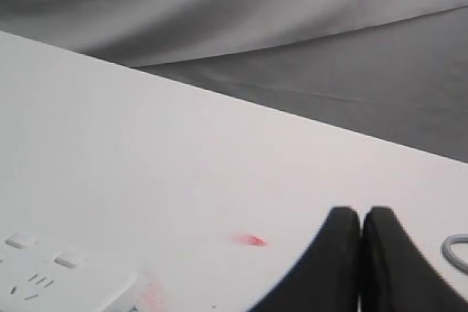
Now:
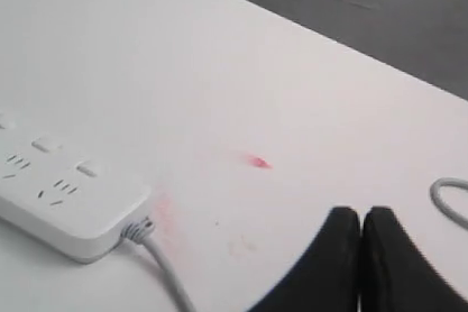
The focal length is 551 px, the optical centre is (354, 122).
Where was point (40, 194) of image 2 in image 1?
[13, 290]
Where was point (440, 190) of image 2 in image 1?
[452, 247]
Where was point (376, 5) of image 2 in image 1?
[357, 96]
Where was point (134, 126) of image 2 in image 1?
[117, 218]
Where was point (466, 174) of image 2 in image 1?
out of view
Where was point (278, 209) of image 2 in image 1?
hidden
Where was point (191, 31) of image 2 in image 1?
[174, 126]
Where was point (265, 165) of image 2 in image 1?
[260, 243]
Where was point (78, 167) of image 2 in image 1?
[55, 260]
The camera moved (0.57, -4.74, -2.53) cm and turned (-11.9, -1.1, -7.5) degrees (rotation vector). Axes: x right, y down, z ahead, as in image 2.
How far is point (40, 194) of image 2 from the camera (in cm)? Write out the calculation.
In image 1: (13, 290)
Lens distortion: small
Without the rotation = (13, 290) rotated by (11.9, 1.1, 7.5) degrees = (27, 127)
Parallax in y = 127 - 194 = -67 px
Pixels from centre = 127 - 122 = 5 px
Depth = (focal length * move down - pixels from centre * move ahead) / parallax = (551 * (-4.74) - 5 * (-2.53)) / (-67) = (-2611.74 - (-12.65)) / (-67) = -2599.09 / (-67) = 38.8 cm
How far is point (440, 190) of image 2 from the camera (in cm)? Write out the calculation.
In image 1: (452, 247)
Lens distortion: small
Without the rotation = (452, 247) rotated by (11.9, 1.1, 7.5) degrees = (451, 143)
Parallax in y = 143 - 190 = -47 px
Pixels from centre = 143 - 122 = 21 px
Depth = (focal length * move down - pixels from centre * move ahead) / parallax = (551 * (-4.74) - 21 * (-2.53)) / (-47) = (-2611.74 - (-53.13)) / (-47) = -2558.61 / (-47) = 54.4 cm
